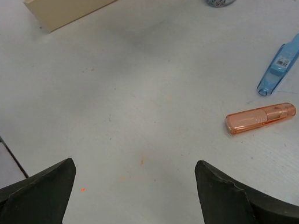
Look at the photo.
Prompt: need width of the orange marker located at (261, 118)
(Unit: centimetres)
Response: approximately 2.4 centimetres

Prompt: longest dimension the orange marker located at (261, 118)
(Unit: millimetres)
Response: approximately 87 millimetres

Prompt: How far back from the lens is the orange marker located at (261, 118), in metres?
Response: approximately 0.285 metres

